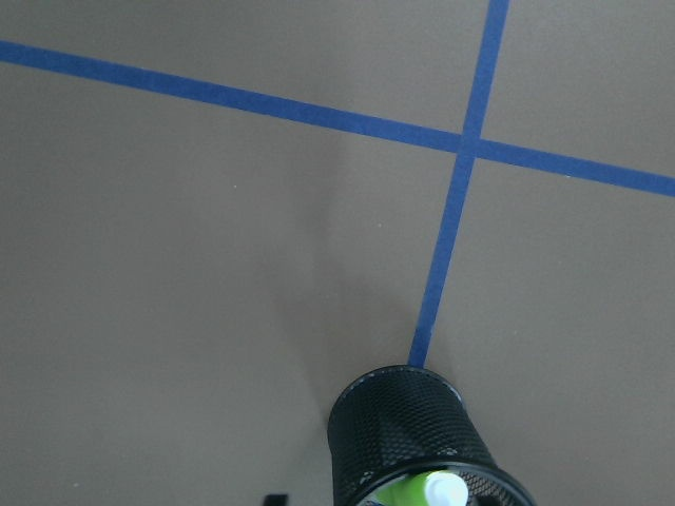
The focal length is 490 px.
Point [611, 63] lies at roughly 252 millimetres from the camera.
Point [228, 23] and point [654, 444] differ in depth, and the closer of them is point [228, 23].
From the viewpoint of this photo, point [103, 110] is 245 millimetres away.
